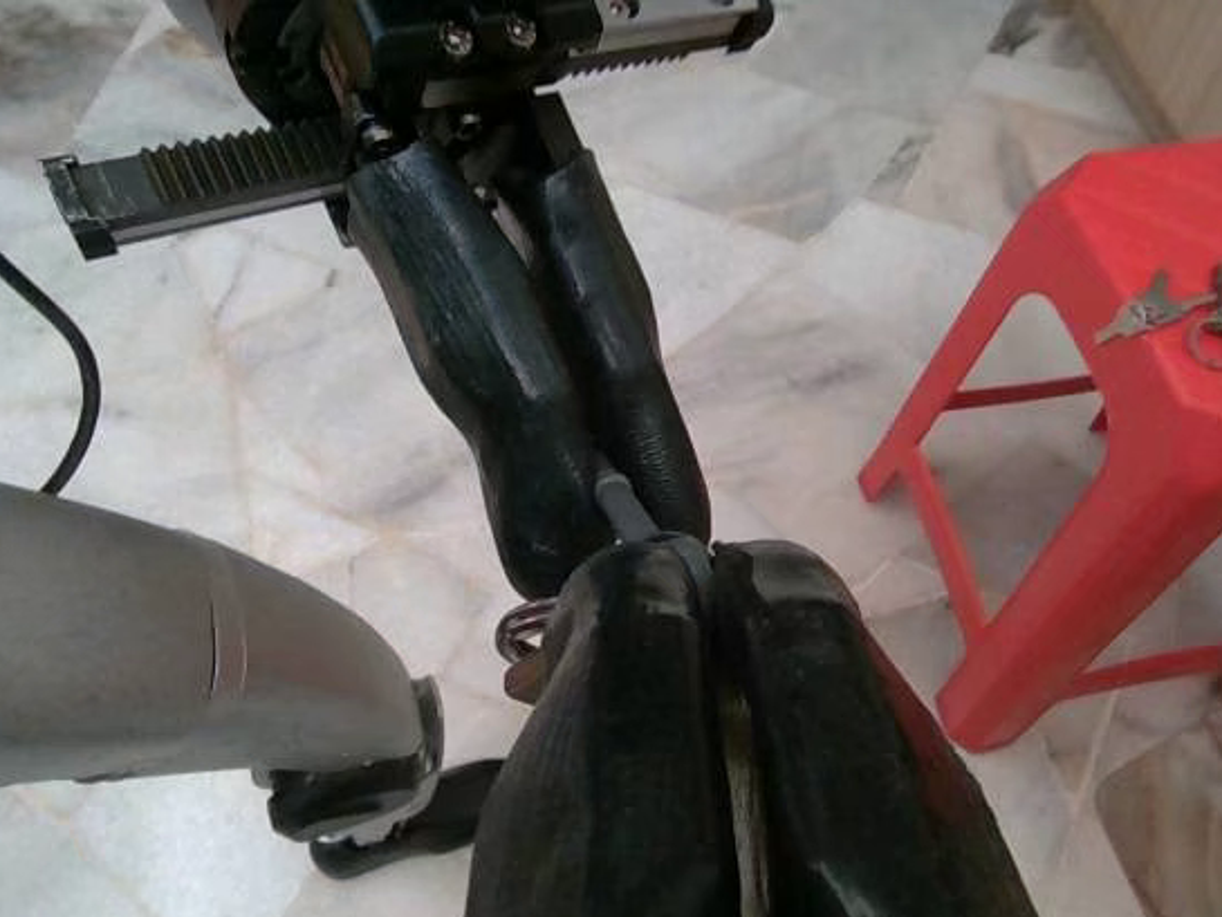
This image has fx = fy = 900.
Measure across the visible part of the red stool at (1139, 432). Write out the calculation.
True size ≈ 43.8 cm
Edge pixels: (1111, 154), (1165, 675)
Apparent size = √((1165 - 1111)² + (675 - 154)²) = 524 px
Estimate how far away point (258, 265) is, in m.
1.188
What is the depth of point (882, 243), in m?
1.202
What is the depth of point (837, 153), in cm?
129.3
